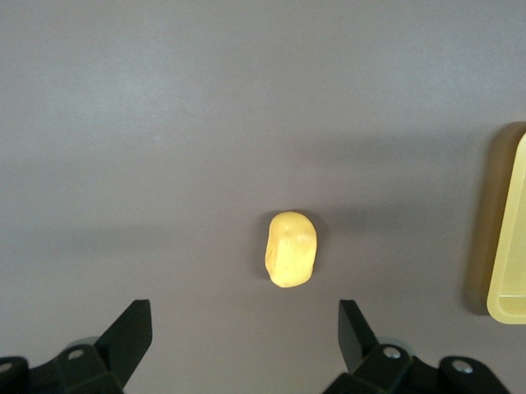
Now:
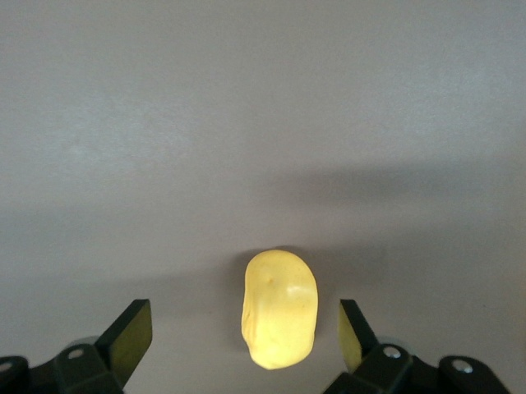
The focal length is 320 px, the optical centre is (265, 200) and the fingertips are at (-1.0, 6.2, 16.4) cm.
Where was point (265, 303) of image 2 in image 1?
[283, 245]
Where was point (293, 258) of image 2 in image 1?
[302, 218]
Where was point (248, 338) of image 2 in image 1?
[270, 267]
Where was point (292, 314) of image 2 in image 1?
[299, 253]
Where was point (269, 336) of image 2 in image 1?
[284, 266]
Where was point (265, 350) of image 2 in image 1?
[281, 274]
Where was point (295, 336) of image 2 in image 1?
[300, 267]
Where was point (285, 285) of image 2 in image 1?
[296, 234]
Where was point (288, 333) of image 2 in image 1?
[296, 264]
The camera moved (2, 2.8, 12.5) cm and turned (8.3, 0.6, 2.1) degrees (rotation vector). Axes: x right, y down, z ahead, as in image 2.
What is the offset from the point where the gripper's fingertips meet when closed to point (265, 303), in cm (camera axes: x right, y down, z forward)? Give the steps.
Same point in image 1: (283, 245)
Lens distortion: small, but the parallax is too slight for a reliable depth
Estimated depth: about 23.1 cm
Right of the camera = (x - centre x) * depth / focal length = (265 - 265) * 23.1 / 320 = 0.0 cm
Down from the camera = (y - centre y) * depth / focal length = (303 - 200) * 23.1 / 320 = 7.4 cm
From the fingertips = (right, down, depth) - fingertips = (0.0, 7.4, 23.1) - (-1.0, 6.2, 16.4) = (1.0, 1.2, 6.7) cm
Between the fingers? no
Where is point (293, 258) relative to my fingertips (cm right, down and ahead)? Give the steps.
Same point in image 1: (302, 218)
Lens distortion: small
With the camera's turn undone = (302, 218) rotated by (-8.3, -0.6, -2.1) degrees = (301, 264)
Shift in x = 301 - 293 = 8 px, too small to triangulate
Estimated depth: about 25.2 cm
Right of the camera = (x - centre x) * depth / focal length = (293 - 265) * 25.2 / 320 = 2.2 cm
Down from the camera = (y - centre y) * depth / focal length = (258 - 200) * 25.2 / 320 = 4.6 cm
From the fingertips = (right, down, depth) - fingertips = (2.2, 4.6, 25.2) - (-1.0, 6.2, 16.4) = (3.2, -1.6, 8.8) cm
Between the fingers? no
